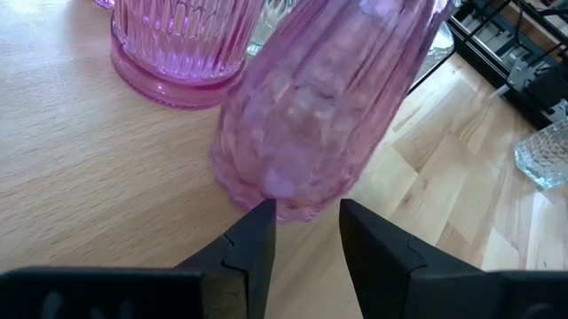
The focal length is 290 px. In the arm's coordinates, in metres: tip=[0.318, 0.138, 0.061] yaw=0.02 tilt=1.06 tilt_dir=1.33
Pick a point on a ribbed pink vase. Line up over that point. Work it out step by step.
Ribbed pink vase: pixel (180, 38)
Spot straight below the gripper: (281, 239)
Offset right in the image ≈ -0.064 m
Offset up in the image ≈ 0.060 m
Image right, in the arm's axes = (cos(yaw), sin(yaw)) = (cos(0.02), sin(0.02)) = (1.000, 0.020)
Image up, in the arm's axes = (-sin(yaw), cos(yaw)) = (-0.020, 1.000)
Move = offset right × image right + offset up × image up = -0.064 × (1.000, 0.020) + 0.060 × (-0.020, 1.000) = (-0.065, 0.059) m
New position = tip + move = (0.318, 0.138) + (-0.065, 0.059) = (0.253, 0.197) m
Length of the move = √((-0.065)² + 0.059²) = 0.088 m
Already lined up (within 0.02 m)? 0.088 ≥ 0.02, so no
